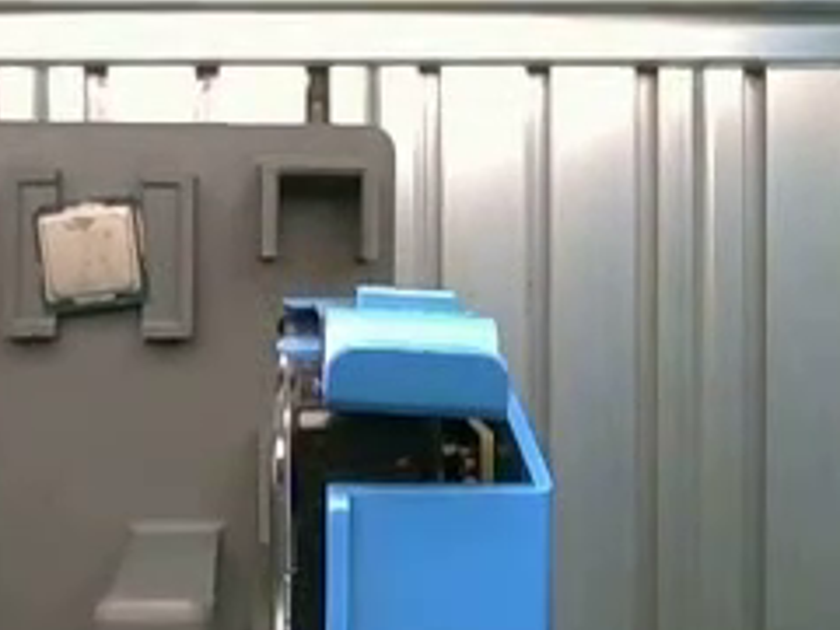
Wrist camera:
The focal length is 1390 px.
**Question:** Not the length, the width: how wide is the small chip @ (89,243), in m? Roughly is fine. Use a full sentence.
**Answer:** Width-wise, the small chip @ (89,243) comes in at 0.03 metres.

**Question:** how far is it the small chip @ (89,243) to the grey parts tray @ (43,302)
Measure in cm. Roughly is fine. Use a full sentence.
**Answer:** The Euclidean distance from the small chip @ (89,243) to the grey parts tray @ (43,302) measures 3 centimetres.

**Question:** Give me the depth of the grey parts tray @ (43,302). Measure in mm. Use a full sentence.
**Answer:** The estimated depth of the grey parts tray @ (43,302) from the camera is 479 millimetres.

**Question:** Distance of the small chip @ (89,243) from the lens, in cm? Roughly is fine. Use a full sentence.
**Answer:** The small chip @ (89,243) sits 48 centimetres from the camera.

